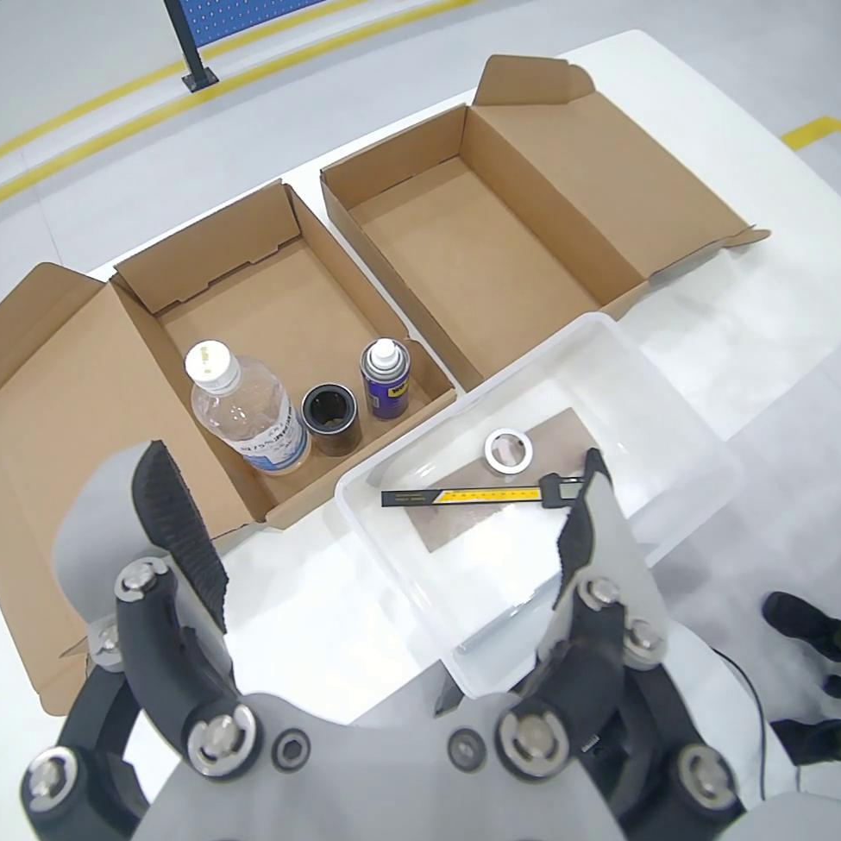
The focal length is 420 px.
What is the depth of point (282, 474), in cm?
41.4
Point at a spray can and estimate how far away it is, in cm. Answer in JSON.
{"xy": [385, 379], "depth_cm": 35.4}
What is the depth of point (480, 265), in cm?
49.8
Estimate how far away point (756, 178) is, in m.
0.552
